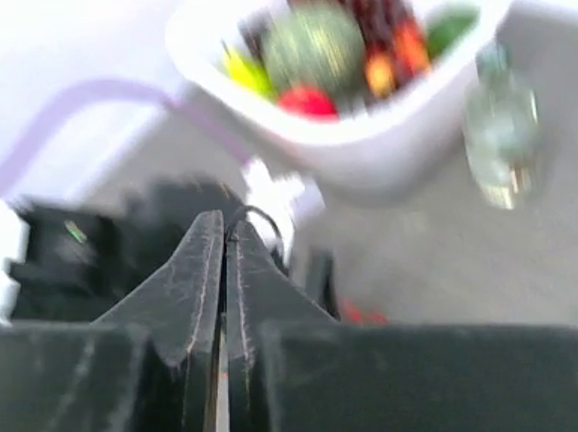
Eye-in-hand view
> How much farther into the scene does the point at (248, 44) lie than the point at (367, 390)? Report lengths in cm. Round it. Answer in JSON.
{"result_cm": 73}
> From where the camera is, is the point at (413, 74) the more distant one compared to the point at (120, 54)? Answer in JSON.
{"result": false}
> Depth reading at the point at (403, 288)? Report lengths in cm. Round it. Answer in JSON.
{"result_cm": 58}
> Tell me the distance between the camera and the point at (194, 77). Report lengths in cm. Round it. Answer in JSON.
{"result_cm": 64}
